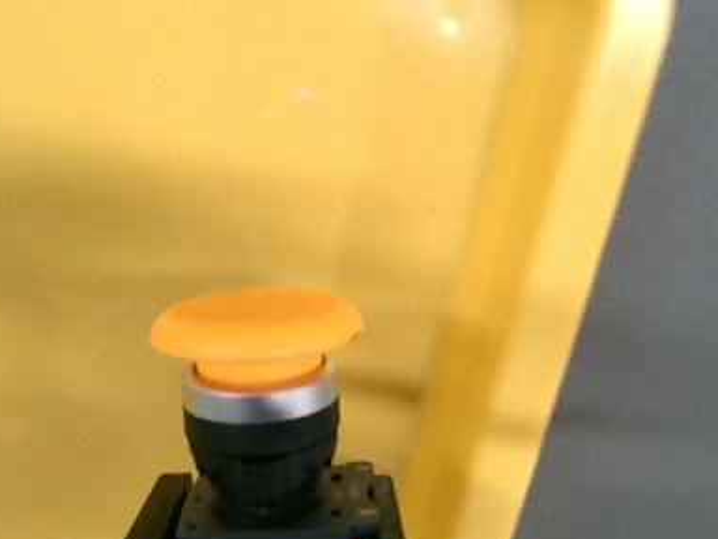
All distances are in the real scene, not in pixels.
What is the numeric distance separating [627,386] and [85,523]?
16.0cm

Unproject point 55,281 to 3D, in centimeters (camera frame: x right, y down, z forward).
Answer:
(-8.1, 0.3, 18.7)

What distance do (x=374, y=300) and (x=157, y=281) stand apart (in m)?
0.057

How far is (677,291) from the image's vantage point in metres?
0.199

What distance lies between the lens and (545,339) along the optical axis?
0.170 meters

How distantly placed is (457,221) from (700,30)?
0.074 metres

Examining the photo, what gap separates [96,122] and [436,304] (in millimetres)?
99

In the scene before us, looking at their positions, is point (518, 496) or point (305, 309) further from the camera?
point (518, 496)

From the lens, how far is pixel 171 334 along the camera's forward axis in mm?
126

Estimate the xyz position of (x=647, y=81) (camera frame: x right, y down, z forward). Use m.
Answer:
(0.060, -0.039, 0.155)

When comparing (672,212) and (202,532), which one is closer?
(202,532)

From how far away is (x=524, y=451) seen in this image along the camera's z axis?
0.582 ft

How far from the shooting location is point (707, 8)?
0.180 m

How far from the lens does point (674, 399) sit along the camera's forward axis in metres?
0.207

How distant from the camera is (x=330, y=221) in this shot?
18.6 cm

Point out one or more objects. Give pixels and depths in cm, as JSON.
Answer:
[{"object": "yellow-capped button", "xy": [258, 382], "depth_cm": 12.7}]

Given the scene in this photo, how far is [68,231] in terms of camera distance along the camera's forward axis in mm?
183

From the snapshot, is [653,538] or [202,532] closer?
[202,532]
